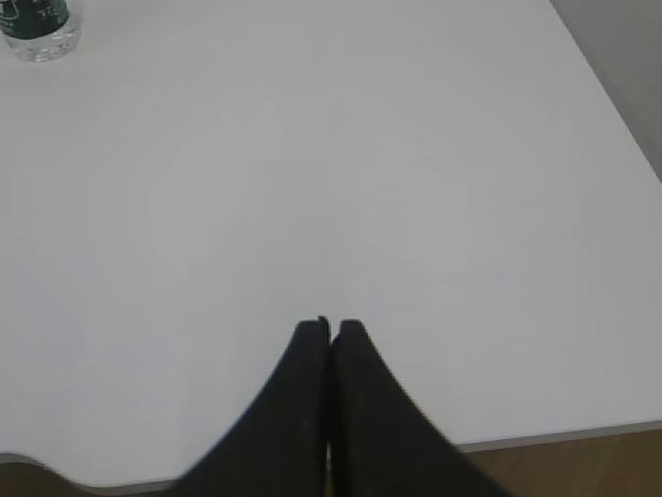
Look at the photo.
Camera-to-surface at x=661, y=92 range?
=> 92.0cm
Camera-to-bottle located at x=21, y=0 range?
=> 49.1cm
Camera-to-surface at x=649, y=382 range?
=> 36.0cm
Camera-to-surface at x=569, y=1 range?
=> 80.0cm
